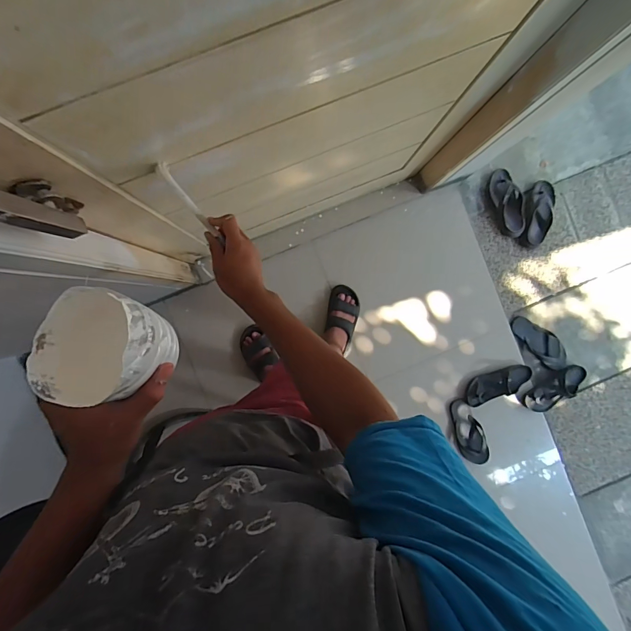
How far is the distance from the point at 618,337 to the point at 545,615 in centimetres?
184.8

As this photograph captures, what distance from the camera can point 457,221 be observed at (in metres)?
1.57

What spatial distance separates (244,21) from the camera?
38.0cm

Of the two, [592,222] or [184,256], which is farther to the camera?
[592,222]

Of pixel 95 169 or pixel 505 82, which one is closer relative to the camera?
pixel 95 169

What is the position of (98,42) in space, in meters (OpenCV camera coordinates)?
(-0.183, -0.231, 0.331)

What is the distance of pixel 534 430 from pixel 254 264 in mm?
1541

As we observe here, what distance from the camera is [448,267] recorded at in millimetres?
1606

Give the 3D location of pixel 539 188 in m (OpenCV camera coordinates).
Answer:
(0.898, -0.509, 1.564)

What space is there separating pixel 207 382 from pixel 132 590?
1.32m

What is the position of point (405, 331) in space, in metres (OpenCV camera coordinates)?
(0.353, 0.064, 1.541)

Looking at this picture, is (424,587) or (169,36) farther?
(169,36)

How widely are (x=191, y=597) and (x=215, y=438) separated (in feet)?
0.90

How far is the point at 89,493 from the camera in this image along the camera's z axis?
1.172 feet

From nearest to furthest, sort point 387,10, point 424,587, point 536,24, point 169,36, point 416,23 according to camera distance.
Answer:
point 424,587 < point 169,36 < point 387,10 < point 416,23 < point 536,24

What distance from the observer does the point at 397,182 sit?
1457 millimetres

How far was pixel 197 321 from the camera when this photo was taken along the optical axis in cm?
150.1

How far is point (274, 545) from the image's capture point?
24.8 cm

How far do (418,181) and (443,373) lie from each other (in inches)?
29.65

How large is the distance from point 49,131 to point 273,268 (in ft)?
3.62

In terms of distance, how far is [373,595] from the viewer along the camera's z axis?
21.1cm

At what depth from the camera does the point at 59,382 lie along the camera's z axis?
31.9 cm

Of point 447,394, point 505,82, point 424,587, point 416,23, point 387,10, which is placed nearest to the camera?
point 424,587
